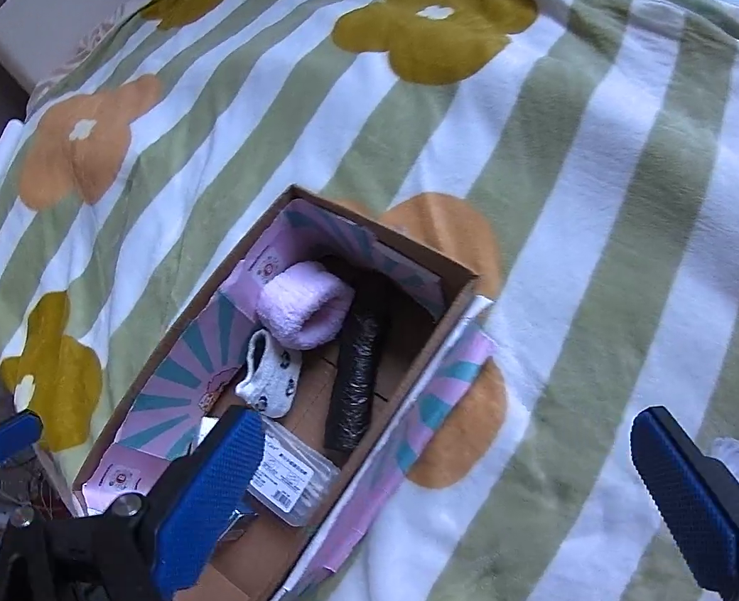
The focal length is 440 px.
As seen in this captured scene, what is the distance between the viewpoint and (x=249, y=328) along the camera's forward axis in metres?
0.353

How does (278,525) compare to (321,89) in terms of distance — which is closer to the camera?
(278,525)

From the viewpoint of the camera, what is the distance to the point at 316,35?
1.657ft

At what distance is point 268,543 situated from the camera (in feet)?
1.016

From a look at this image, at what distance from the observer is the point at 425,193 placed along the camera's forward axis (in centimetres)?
39.9

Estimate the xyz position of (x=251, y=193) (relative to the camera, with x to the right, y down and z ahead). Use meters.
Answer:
(-0.130, -0.112, 0.449)

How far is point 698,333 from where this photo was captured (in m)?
0.283

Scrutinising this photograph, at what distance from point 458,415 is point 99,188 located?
52.4cm

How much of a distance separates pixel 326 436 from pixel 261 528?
101mm

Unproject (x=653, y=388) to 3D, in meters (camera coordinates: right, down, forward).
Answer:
(0.222, 0.074, 0.287)

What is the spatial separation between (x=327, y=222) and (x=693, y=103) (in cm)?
40.6

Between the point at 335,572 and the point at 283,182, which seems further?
the point at 283,182

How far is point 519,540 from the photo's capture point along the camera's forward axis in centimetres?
28.0

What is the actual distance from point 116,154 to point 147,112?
0.085 metres

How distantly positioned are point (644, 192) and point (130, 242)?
55.4 cm

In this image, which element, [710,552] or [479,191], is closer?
[710,552]

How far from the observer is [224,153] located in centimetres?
48.1

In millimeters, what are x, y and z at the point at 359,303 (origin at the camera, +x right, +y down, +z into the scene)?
(-8, 2, 354)

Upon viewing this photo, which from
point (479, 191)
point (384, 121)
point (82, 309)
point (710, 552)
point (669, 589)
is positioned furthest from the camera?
point (82, 309)

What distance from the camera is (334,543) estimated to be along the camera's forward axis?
0.266m

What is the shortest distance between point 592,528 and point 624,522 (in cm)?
2.7

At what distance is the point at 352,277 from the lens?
385 mm

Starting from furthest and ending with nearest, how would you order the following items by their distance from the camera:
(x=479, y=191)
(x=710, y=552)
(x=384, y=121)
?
1. (x=384, y=121)
2. (x=479, y=191)
3. (x=710, y=552)
